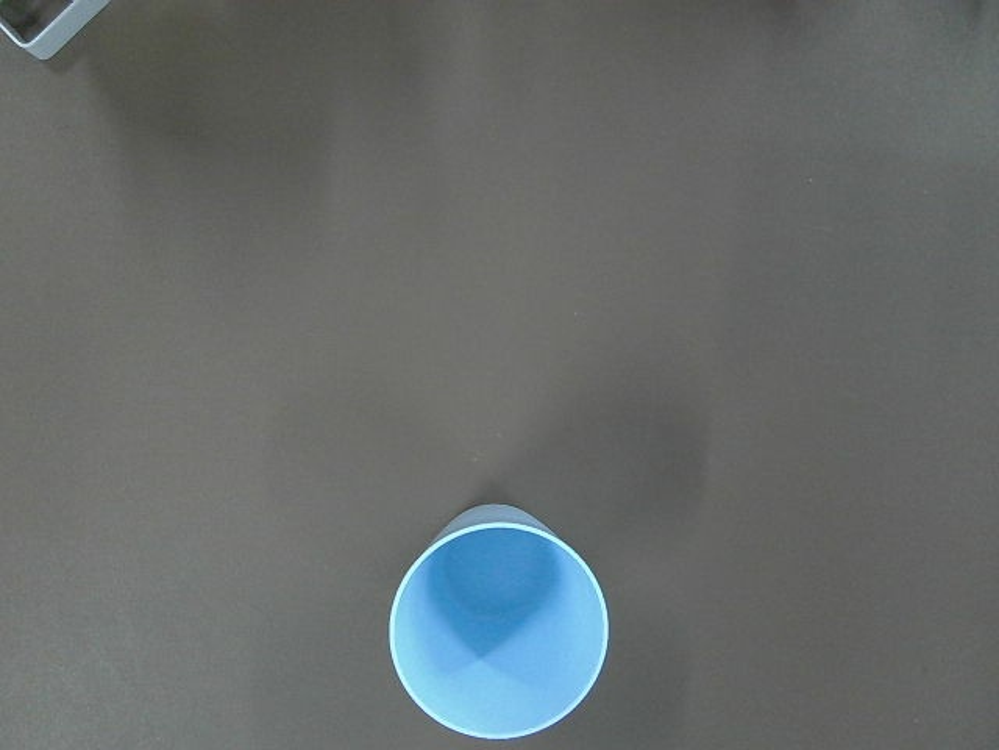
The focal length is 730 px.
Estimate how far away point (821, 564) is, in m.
0.343
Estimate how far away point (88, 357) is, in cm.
32.8
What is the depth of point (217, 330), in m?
0.330
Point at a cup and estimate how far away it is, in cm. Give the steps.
Position in the image: (497, 624)
Opposite edges: (426, 712), (570, 548)
Size in the image = √((570 − 426)² + (712 − 548)²) = 218 px
True size ≈ 9.0 cm
Depth = focal length × true size ÷ size in the image = 730 × 9.0 ÷ 218 = 30.1 cm
